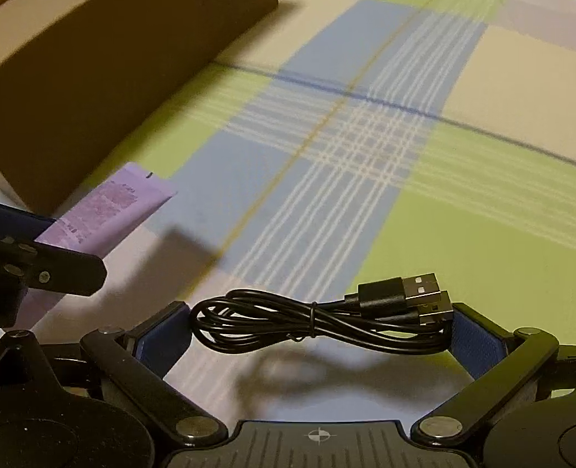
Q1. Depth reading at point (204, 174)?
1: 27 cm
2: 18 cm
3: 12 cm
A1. 1

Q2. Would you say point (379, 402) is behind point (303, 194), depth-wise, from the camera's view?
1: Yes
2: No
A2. 2

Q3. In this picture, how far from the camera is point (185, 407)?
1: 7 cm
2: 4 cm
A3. 1

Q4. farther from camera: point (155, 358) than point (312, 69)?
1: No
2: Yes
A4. 1

